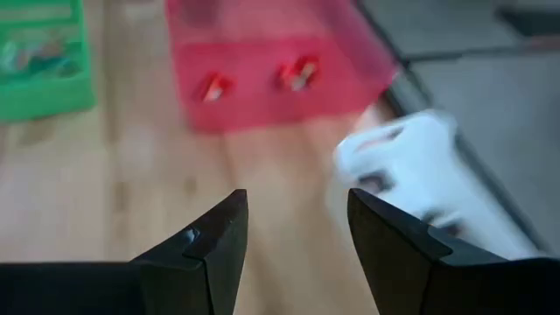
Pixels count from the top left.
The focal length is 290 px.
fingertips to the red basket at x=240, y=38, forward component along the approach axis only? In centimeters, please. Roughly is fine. About 37 centimeters.
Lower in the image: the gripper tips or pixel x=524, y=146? The gripper tips.
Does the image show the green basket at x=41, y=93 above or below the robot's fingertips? Above.
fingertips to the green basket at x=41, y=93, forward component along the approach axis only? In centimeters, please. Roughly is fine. About 18 centimeters.
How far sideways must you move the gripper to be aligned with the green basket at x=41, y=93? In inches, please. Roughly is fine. 10 inches to the left.
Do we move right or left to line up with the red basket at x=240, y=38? Left.
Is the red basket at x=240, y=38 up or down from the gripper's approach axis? Up.
